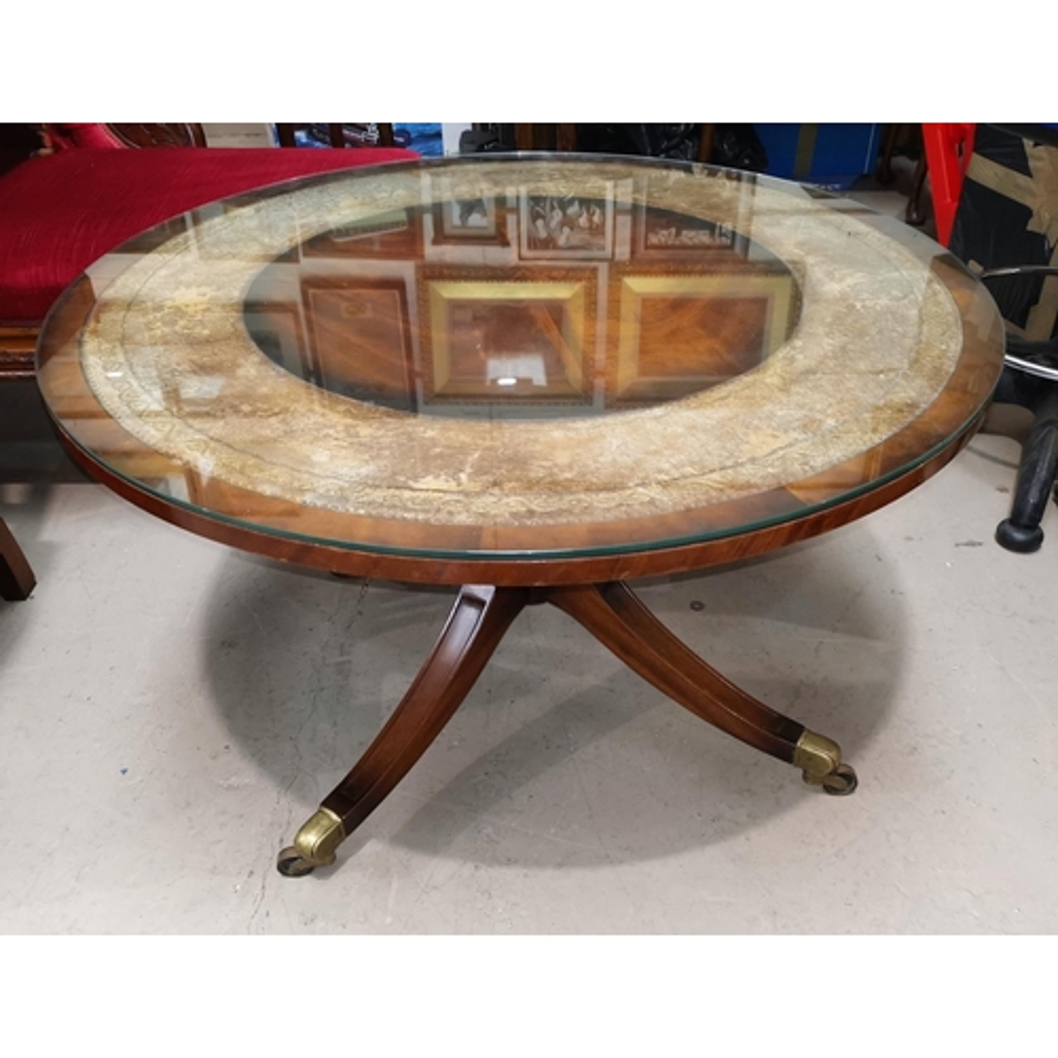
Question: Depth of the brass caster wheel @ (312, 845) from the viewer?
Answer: 1478mm, roughly.

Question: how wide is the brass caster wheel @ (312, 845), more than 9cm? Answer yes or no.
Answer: No

